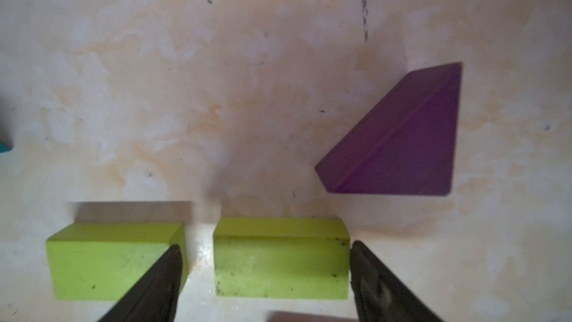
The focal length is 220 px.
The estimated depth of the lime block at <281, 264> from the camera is 0.10 m.
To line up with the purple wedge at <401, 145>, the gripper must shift right.
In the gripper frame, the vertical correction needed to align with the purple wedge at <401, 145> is 0.05 m up.
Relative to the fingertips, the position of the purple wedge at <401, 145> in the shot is higher.
